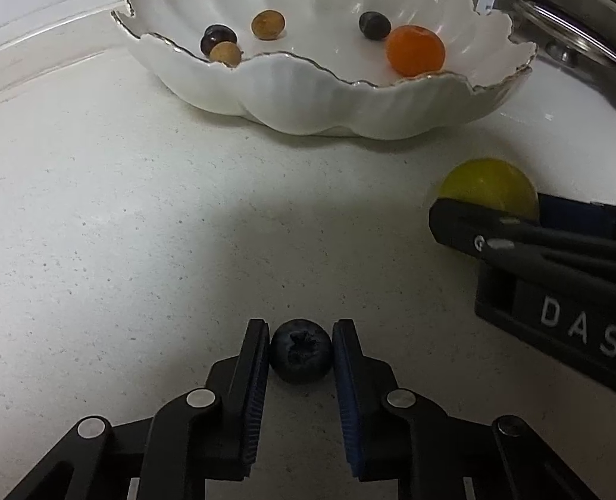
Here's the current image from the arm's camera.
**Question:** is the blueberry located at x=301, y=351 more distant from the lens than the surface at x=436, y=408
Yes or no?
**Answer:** yes

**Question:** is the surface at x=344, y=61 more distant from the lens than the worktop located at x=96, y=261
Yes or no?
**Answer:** yes

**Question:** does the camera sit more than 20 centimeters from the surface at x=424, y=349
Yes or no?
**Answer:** no

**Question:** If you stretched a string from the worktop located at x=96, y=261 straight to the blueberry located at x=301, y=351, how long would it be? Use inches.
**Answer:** 4.0 inches

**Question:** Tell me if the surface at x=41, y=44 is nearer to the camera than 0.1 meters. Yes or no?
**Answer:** no

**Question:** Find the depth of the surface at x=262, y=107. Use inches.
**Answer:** 6.0 inches

